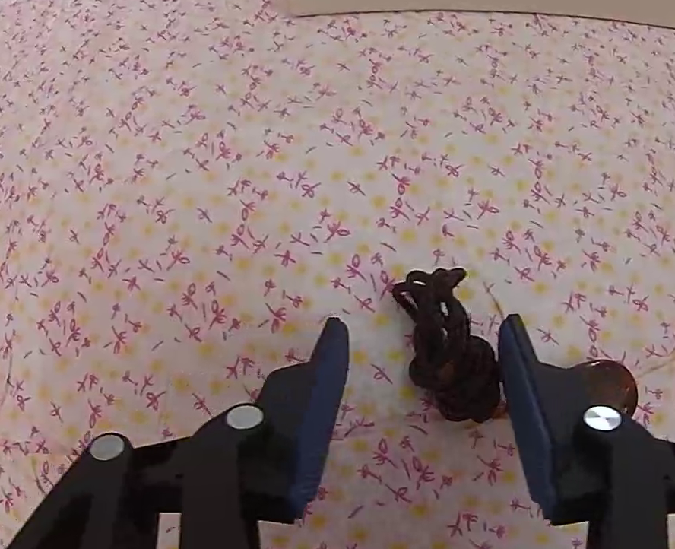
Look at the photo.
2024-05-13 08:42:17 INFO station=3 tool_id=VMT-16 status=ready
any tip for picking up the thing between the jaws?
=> Close gently around its thick, bunched part
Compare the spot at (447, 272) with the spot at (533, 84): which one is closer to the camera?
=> spot at (447, 272)
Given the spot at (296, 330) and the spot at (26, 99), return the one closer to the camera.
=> spot at (296, 330)
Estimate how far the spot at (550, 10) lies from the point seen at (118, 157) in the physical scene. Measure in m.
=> 0.230
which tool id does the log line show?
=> VMT-16
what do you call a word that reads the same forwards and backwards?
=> It's called a palindrome.
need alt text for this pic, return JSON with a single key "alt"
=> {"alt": "Open robot gripper over a dark brown knotted cord on floral-print fabric"}
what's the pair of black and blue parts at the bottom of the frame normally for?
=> Grasping and holding objects
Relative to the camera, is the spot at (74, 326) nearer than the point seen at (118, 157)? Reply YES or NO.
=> YES.
